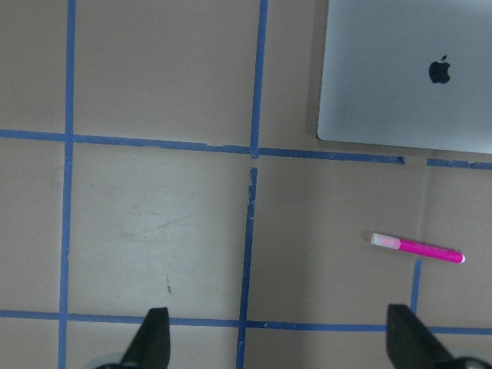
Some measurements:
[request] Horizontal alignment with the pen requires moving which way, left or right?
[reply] right
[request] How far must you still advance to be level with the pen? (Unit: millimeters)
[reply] 326mm
